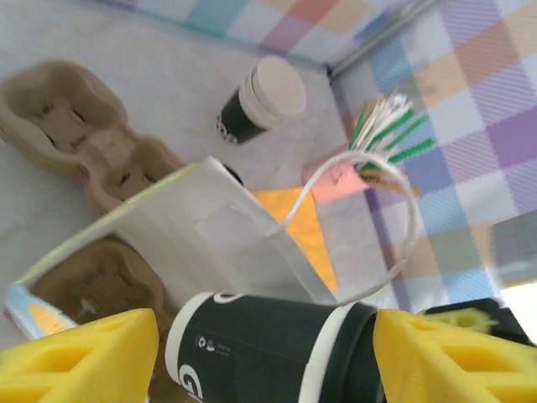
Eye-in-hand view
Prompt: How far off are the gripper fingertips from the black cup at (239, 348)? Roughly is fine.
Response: It measures 9 centimetres.

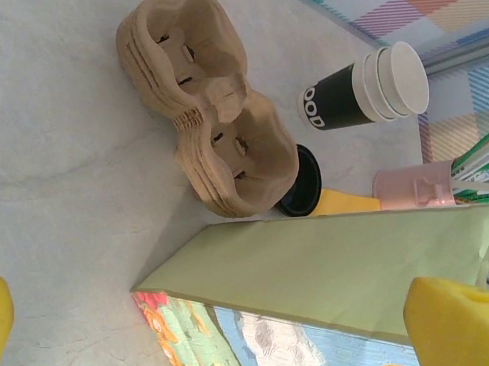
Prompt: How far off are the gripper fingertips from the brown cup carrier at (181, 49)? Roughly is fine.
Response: It measures 32 centimetres.

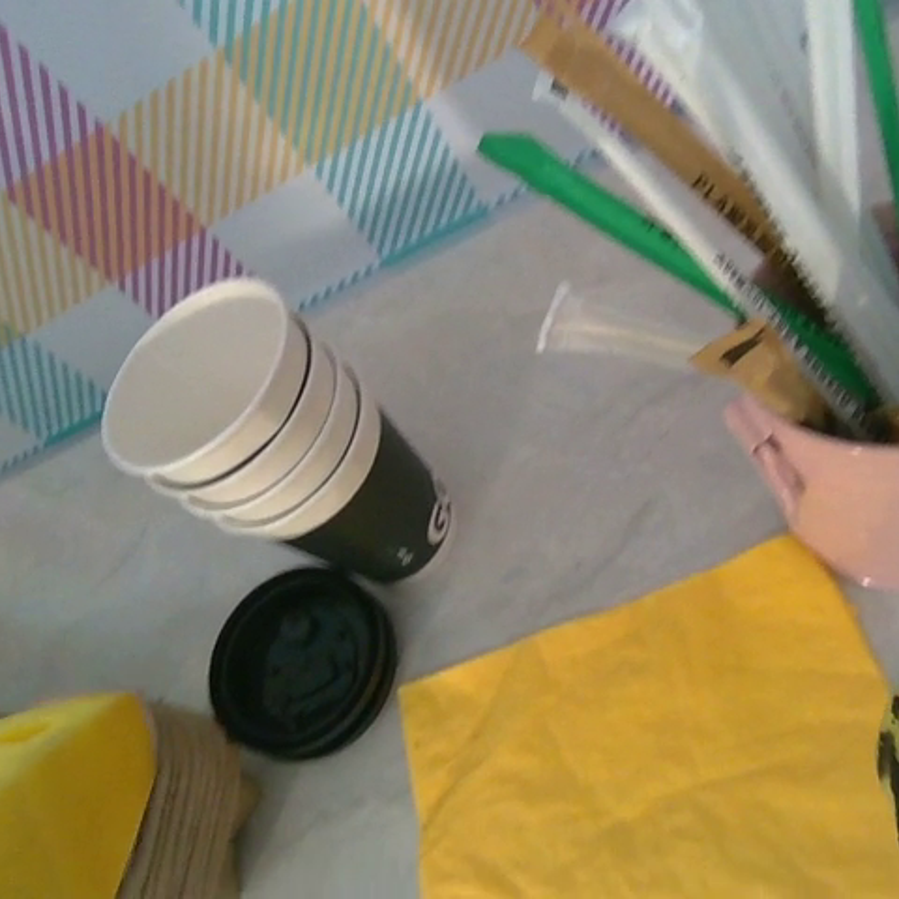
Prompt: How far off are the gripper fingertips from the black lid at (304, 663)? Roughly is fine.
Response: It measures 30 centimetres.

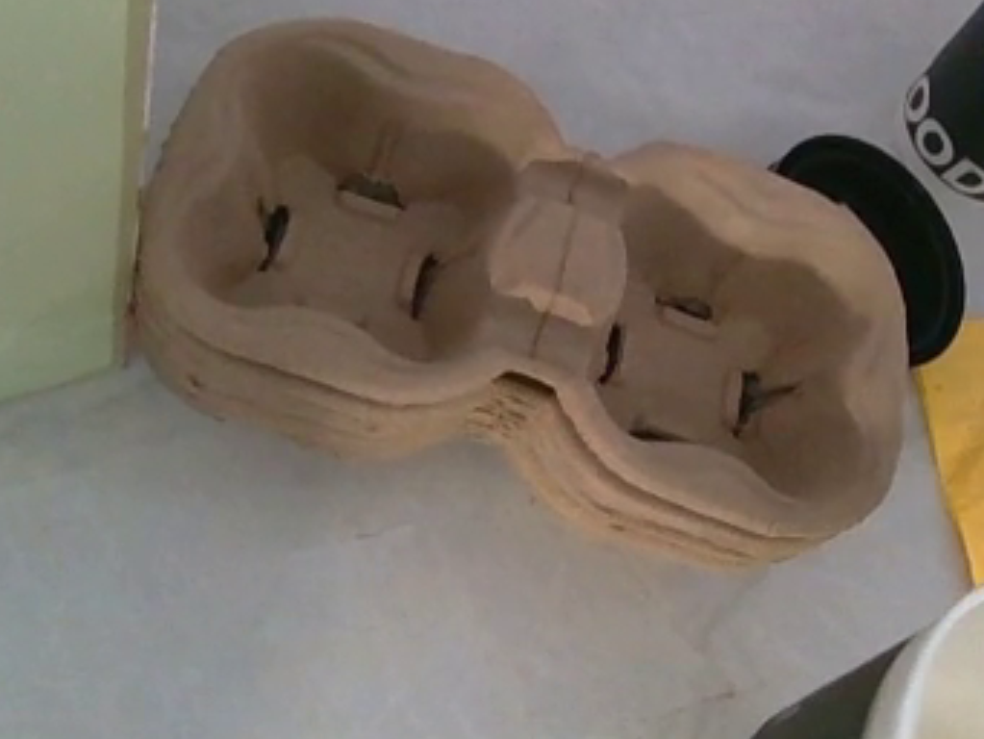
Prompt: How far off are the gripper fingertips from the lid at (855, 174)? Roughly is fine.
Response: It measures 36 centimetres.

